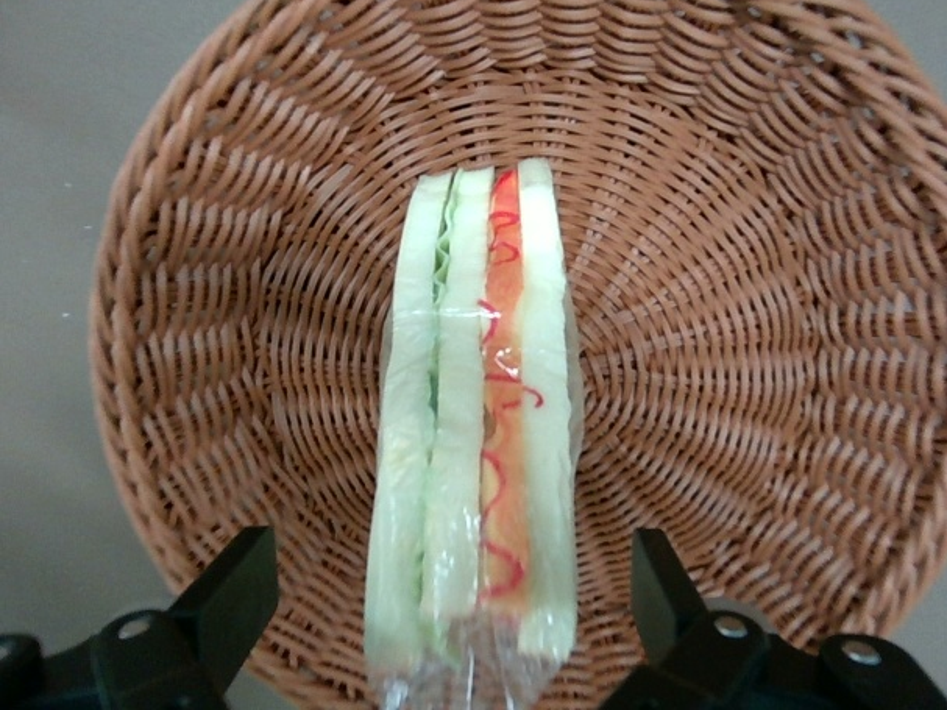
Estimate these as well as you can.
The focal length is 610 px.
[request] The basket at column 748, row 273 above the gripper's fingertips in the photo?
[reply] yes
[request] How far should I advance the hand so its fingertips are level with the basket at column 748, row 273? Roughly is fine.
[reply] 0.07 meters
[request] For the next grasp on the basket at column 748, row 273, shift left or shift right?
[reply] right
